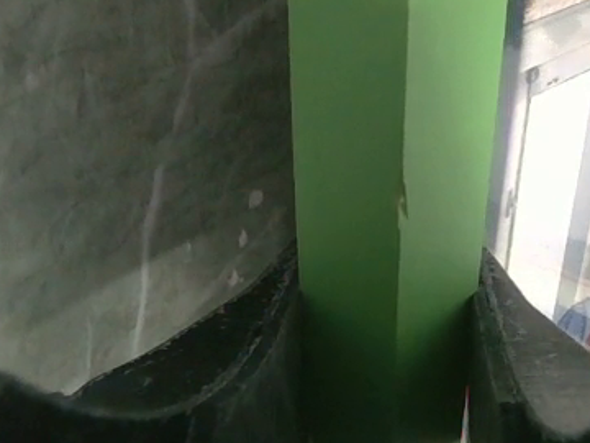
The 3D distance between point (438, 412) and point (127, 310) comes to 0.072 meters.
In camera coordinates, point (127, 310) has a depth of 0.159 meters.
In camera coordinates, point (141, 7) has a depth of 0.129 meters.
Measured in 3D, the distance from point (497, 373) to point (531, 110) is 0.119 meters.
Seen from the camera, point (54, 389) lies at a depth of 0.158 meters.
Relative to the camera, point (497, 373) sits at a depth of 0.081 meters.
